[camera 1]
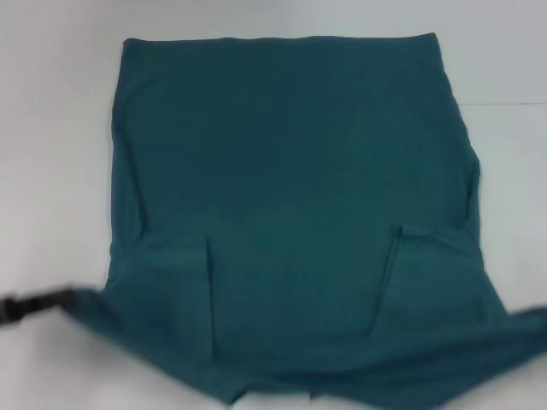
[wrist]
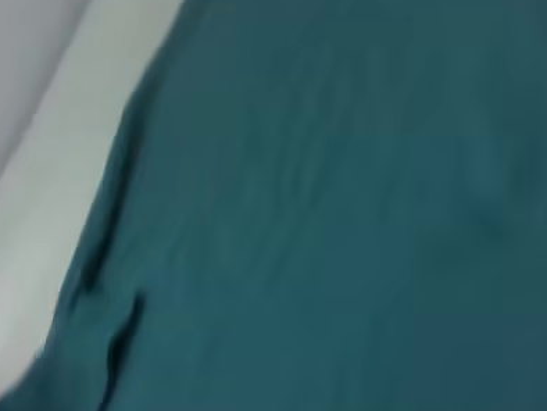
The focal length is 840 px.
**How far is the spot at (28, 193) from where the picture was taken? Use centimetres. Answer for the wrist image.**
88.3 centimeters.

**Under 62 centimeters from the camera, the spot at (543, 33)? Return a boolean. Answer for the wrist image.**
True

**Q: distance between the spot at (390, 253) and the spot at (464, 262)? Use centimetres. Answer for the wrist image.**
4.3 centimeters.

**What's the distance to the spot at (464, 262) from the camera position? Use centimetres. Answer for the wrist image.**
34.2 centimeters.

